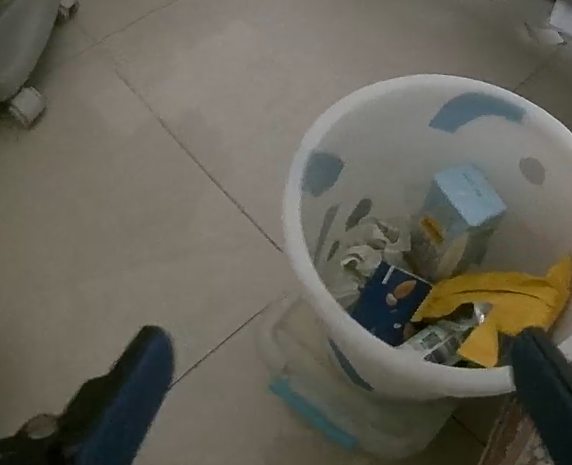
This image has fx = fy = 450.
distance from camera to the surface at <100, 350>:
48.7 cm.
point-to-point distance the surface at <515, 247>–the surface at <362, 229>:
12.0 cm.
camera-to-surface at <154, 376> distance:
9.8 cm.
